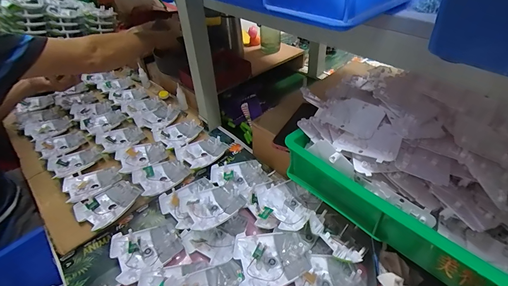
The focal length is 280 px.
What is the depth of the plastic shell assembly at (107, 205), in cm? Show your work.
Edges: (78, 221), (141, 189)
Physical span ≈ 14.3 cm
Span in pixels = sqrt((141 - 78)^2 + (221 - 189)^2) = 71 px
Depth = focal length * physical span / span in pixels = 280 * 14.3 / 71 = 56.4 cm
